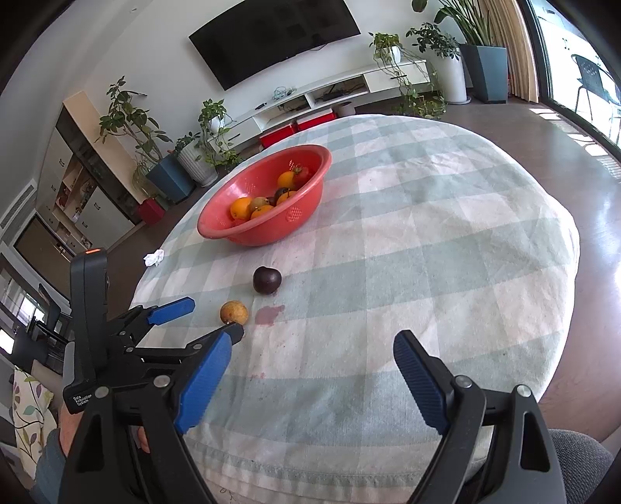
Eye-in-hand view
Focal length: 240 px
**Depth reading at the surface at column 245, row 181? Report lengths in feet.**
~1.2 feet

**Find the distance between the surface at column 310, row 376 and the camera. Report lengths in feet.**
~0.6 feet

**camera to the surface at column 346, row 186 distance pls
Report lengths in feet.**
~1.0 feet

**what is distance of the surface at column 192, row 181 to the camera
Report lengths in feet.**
~7.7 feet

